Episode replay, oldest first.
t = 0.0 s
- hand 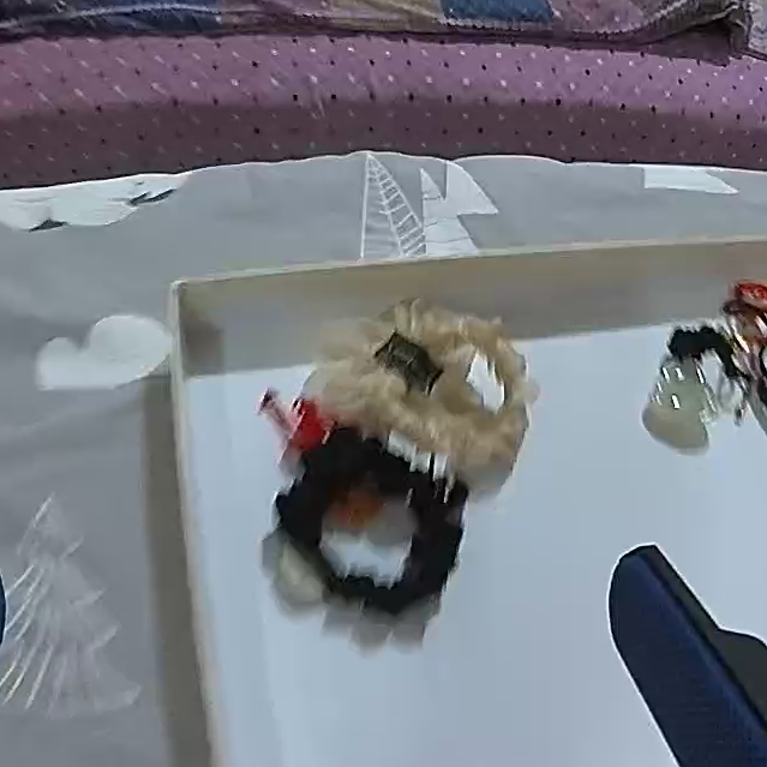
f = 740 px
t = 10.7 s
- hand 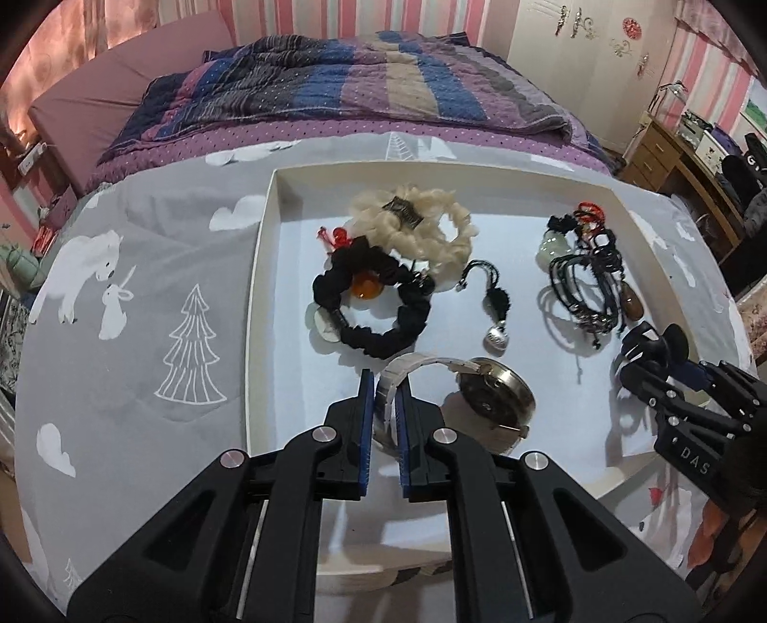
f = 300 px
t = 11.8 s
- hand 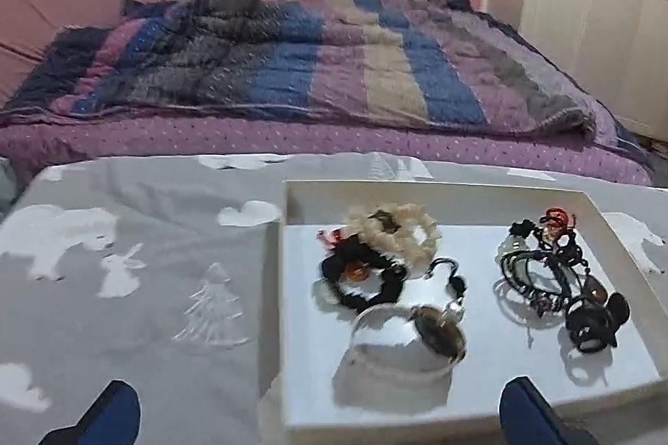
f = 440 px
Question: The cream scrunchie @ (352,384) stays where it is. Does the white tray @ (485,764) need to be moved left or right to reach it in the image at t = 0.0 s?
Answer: left

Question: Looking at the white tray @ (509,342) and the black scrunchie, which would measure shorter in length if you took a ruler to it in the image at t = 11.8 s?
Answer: the black scrunchie

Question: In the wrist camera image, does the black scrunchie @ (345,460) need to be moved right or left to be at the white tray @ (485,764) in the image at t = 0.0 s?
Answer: right

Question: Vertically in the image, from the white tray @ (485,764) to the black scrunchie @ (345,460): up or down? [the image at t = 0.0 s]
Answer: up

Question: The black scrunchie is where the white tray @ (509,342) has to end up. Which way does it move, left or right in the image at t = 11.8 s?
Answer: left

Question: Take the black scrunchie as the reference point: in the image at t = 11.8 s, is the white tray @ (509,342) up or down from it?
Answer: down

